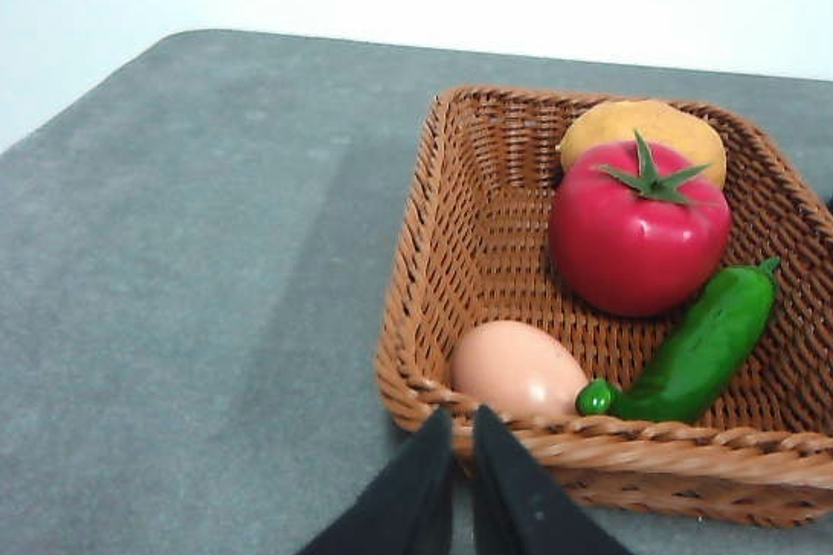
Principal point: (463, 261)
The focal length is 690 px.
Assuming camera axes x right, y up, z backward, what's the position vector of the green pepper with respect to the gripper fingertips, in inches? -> (3.7, -0.1, -6.0)
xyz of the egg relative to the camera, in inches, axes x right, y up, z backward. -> (0.8, -1.5, -9.6)
